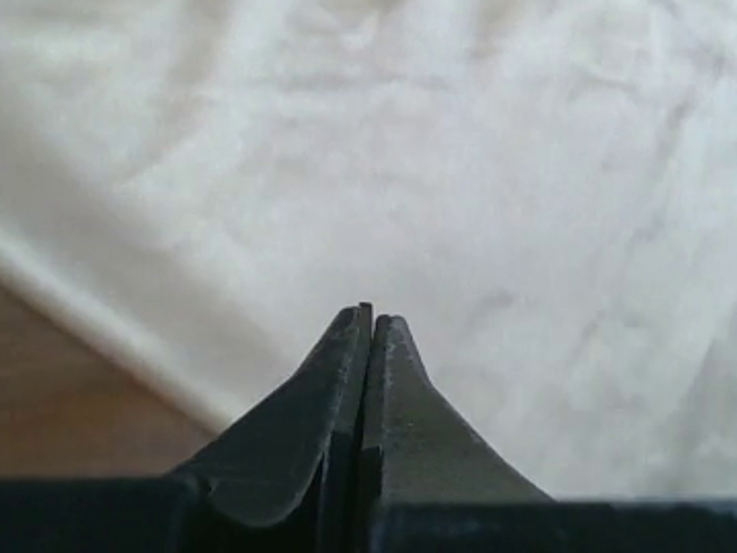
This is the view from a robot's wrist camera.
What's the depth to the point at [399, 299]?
Around 0.276 m.

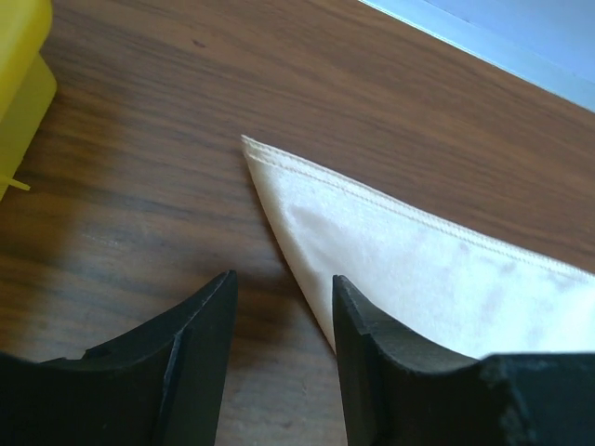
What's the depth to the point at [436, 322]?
Around 0.191 m.

